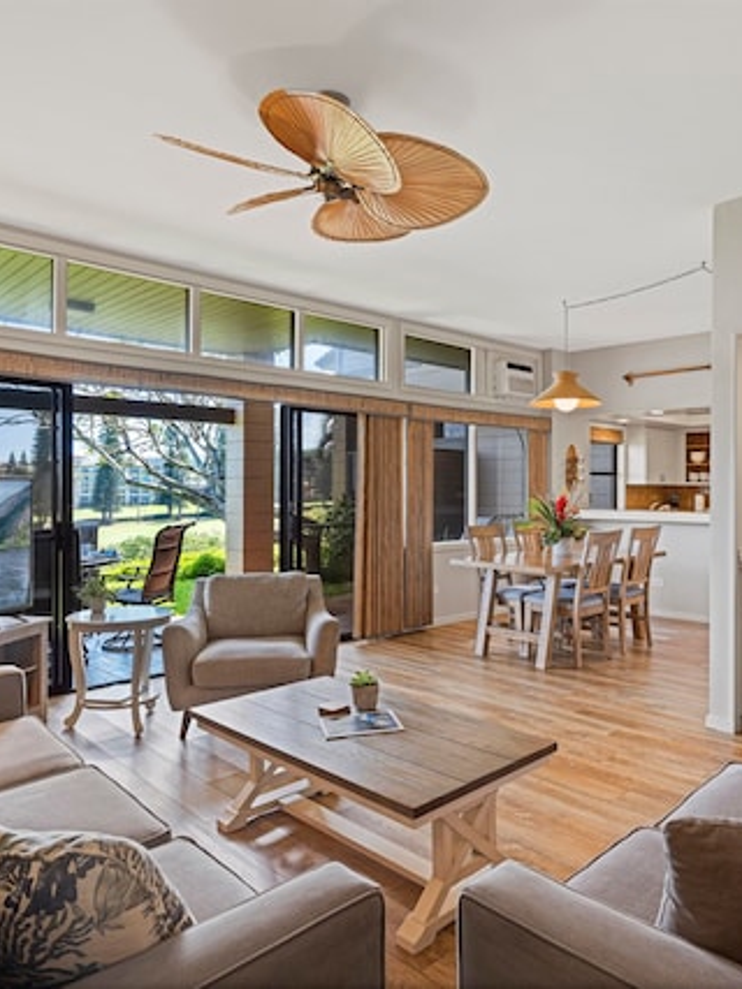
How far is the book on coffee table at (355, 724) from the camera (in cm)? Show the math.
Endpoints: (319, 727), (399, 718)
Real size ≈ 28.0 cm
Size in the image = √((399 - 319)² + (727 - 718)²) = 81 px
Focal length ≈ 700 px
Distance from the camera = focal length × real size / size in the image = 700 × 28.0 / 81 = 242.0 cm
